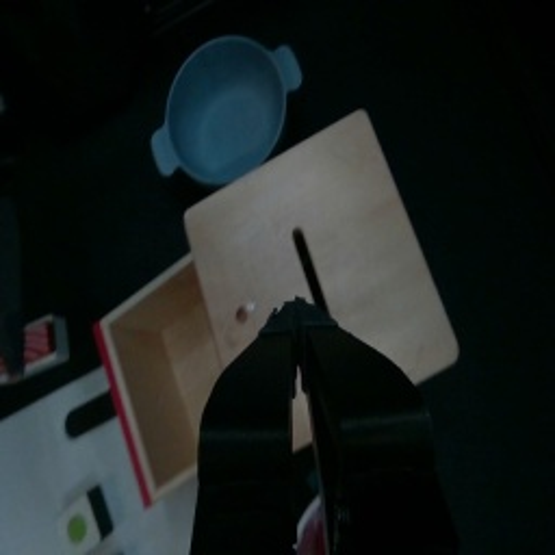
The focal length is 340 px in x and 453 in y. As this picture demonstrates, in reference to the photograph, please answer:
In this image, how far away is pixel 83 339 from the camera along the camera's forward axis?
0.346 meters

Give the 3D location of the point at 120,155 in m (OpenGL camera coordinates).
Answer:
(-0.178, 0.101, -0.379)

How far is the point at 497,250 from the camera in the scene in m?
0.319

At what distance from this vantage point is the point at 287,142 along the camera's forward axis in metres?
0.358

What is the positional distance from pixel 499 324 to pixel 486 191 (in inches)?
3.82

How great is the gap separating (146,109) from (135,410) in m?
0.260

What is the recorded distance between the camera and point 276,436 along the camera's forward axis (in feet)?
0.232

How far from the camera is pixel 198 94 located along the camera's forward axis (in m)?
0.337

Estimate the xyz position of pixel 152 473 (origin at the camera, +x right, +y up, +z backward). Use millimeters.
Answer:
(-91, -107, -243)

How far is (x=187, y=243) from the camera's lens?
0.352 metres

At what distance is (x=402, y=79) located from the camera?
1.180ft

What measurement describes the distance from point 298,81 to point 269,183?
0.104 m

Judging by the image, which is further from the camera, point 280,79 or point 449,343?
point 280,79

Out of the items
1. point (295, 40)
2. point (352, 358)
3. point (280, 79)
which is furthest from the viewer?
point (295, 40)

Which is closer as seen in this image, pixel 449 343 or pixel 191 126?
pixel 449 343

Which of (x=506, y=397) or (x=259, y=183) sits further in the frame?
(x=506, y=397)

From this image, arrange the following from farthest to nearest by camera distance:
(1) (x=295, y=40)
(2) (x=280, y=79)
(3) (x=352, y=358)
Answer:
(1) (x=295, y=40) → (2) (x=280, y=79) → (3) (x=352, y=358)

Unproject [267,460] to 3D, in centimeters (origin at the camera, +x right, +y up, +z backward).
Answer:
(-0.2, -2.9, -7.0)

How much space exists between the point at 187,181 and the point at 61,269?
6.02 inches

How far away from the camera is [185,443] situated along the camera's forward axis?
0.991ft

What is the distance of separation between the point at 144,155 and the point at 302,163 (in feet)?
0.725

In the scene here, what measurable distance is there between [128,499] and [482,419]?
1.064 ft

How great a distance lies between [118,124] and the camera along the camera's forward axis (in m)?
0.386
